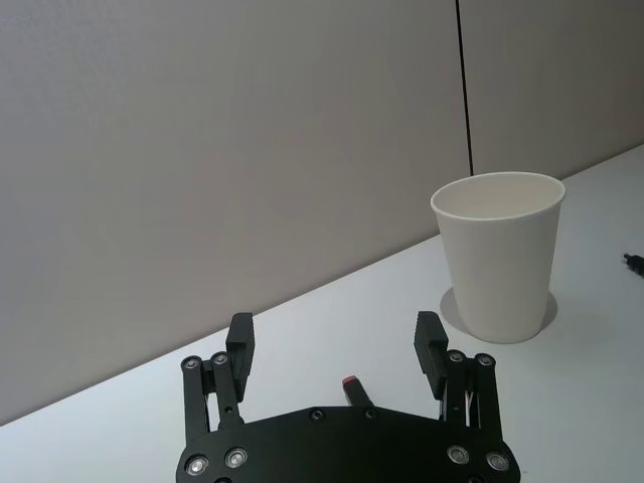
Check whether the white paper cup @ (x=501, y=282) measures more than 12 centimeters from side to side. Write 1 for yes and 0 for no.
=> 0
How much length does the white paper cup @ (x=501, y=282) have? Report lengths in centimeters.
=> 13.0
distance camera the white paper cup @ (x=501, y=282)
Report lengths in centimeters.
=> 27.2
